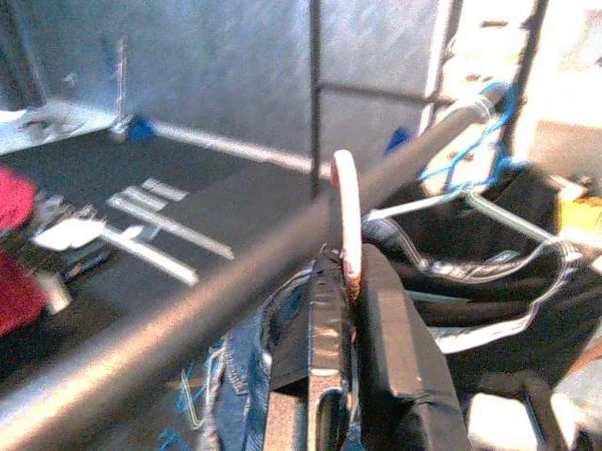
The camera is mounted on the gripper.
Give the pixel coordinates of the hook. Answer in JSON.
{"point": [346, 211]}
